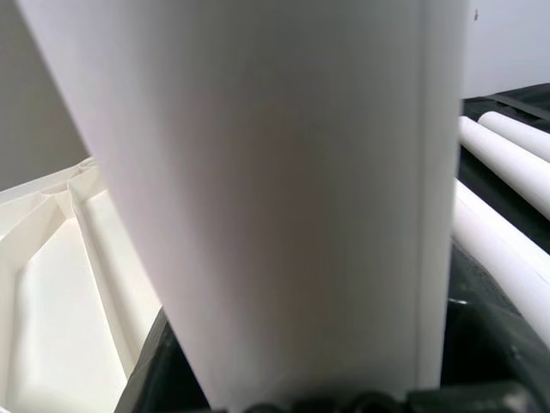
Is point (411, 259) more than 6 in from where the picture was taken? no
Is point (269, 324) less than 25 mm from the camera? no
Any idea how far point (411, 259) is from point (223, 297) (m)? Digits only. 0.034
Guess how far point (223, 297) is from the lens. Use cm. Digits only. 6.1
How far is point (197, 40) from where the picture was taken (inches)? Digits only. 1.8
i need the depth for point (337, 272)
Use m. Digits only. 0.058
